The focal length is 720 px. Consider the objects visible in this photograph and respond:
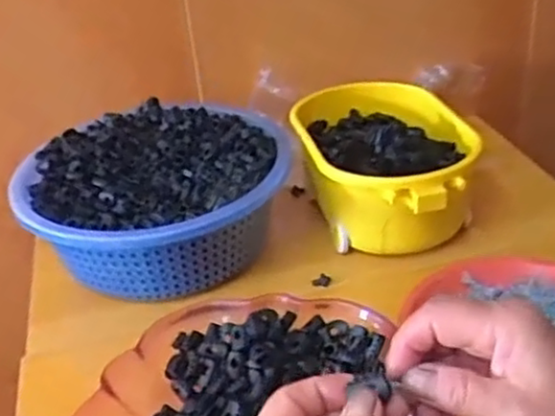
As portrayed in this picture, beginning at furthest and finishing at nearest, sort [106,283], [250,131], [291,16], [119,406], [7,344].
[291,16] → [7,344] → [250,131] → [106,283] → [119,406]

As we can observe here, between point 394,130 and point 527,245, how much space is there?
175mm

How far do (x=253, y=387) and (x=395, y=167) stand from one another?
0.273 m

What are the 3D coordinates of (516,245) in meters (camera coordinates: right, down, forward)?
(0.238, 0.038, 0.713)

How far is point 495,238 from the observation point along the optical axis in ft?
2.351

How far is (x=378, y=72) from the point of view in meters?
1.390

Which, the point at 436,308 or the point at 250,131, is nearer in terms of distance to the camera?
the point at 436,308

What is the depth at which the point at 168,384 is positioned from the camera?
0.562 m

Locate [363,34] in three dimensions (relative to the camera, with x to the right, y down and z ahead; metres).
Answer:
(0.153, -0.308, 1.269)

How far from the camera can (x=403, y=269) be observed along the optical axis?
69.9 centimetres

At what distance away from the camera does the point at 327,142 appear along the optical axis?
2.424 ft

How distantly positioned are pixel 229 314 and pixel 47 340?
0.190m

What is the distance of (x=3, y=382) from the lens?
3.193 ft

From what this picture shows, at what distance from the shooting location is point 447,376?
337 mm

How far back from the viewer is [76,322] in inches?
26.83

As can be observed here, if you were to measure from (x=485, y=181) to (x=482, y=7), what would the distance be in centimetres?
60.4

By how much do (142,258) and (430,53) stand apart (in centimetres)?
91.8

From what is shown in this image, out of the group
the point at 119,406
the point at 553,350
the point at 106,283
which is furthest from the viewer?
the point at 106,283

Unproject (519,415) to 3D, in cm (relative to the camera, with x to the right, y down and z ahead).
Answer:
(10.7, 9.2, 31.8)

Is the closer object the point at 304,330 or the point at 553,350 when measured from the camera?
the point at 553,350

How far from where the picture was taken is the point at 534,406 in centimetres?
31.7

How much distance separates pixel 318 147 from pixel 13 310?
0.486 meters

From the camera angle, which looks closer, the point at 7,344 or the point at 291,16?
the point at 7,344
